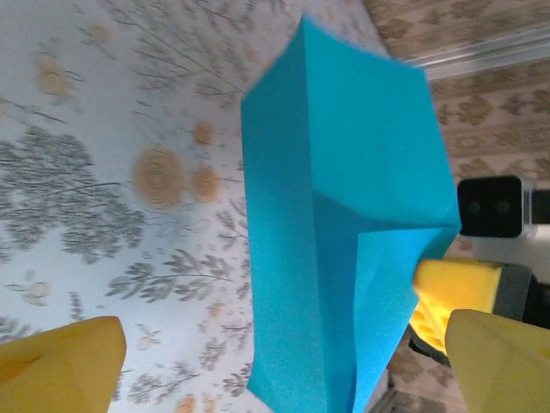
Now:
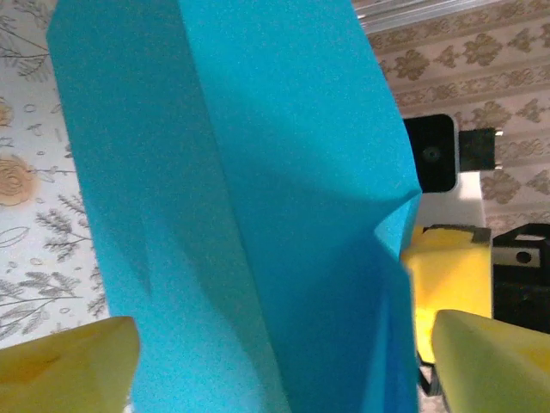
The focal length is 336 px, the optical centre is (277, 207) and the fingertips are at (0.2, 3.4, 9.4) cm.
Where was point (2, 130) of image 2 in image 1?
[206, 147]
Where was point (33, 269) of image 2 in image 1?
[209, 253]
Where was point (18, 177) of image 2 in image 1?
[209, 182]
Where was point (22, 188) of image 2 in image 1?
[210, 191]
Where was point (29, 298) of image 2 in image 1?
[205, 274]
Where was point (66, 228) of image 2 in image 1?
[231, 225]
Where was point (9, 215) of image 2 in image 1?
[201, 209]
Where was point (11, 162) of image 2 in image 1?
[207, 170]
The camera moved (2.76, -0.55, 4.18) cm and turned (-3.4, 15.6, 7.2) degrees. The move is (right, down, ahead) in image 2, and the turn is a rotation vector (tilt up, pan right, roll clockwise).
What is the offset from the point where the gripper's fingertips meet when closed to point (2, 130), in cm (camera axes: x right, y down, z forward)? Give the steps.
Same point in image 1: (206, 147)
Lens distortion: small
With the camera's turn undone = (206, 147) rotated by (3.4, -15.6, -7.2) degrees = (91, 135)
Parallax in x = 91 - 2 = 89 px
Pixels from centre = 91 - 277 = -186 px
Depth = (focal length × move right - pixels from centre × move ahead) / parallax = (336 × 2.76 - (-186) × 4.18) / 89 = (927.36 - (-777.48)) / 89 = 1704.84 / 89 = 19.2 cm
Right of the camera ≈ -16.0 cm
Down from the camera ≈ -4.4 cm
Offset = (right, down, depth) - fingertips = (-16.0, -4.4, 19.2) - (0.2, 3.4, 9.4) = (-16.2, -7.8, 9.8) cm
Would the fingertips close on that exact spot? no
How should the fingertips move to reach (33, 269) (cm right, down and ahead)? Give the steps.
Same point in image 1: (209, 253)
Lens distortion: small
With the camera's turn undone = (209, 253) rotated by (3.4, -15.6, -7.2) degrees = (113, 251)
Parallax in x = 113 - 33 = 80 px
Pixels from centre = 113 - 277 = -164 px
Depth = (focal length × move right - pixels from centre × move ahead) / parallax = (336 × 2.76 - (-164) × 4.18) / 80 = (927.36 - (-685.52)) / 80 = 1612.88 / 80 = 20.2 cm
Right of the camera ≈ -15.0 cm
Down from the camera ≈ 3.8 cm
Offset = (right, down, depth) - fingertips = (-15.0, 3.8, 20.2) - (0.2, 3.4, 9.4) = (-15.2, 0.4, 10.8) cm
Would the fingertips close on that exact spot? no
